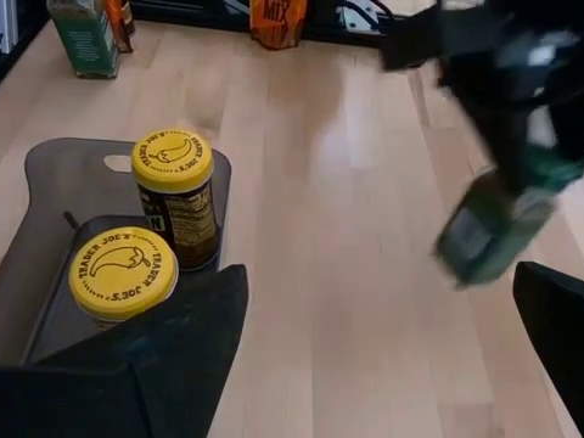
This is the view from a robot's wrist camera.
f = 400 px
**Question:** Which way, right or left, would I slide the gripper in a photo edit to move it toward the yellow lid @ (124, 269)?
1. right
2. left
**Answer:** 2.

**Question:** Scanning the photo from top to bottom, do you reach the yellow lid after the yellow-lidded spice jar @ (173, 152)?
1. yes
2. no
**Answer:** 1.

**Question:** Would at least one of these be false in the camera view: 'the yellow-lidded spice jar is left of the gripper', 'the gripper is right of the yellow-lidded spice jar'?
1. yes
2. no
**Answer:** 2.

**Question:** Is the yellow lid most distant from the right or left edge of the photo?
1. right
2. left
**Answer:** 1.

